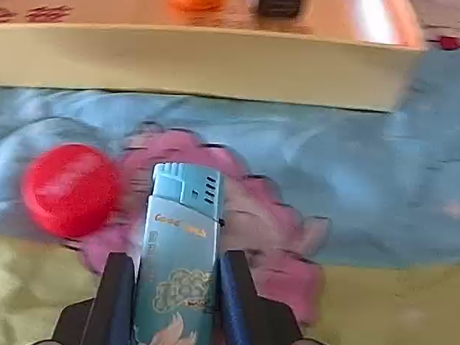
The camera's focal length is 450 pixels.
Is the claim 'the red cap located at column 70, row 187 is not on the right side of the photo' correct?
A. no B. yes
B. yes
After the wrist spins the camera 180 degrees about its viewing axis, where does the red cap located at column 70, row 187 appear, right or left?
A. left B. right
B. right
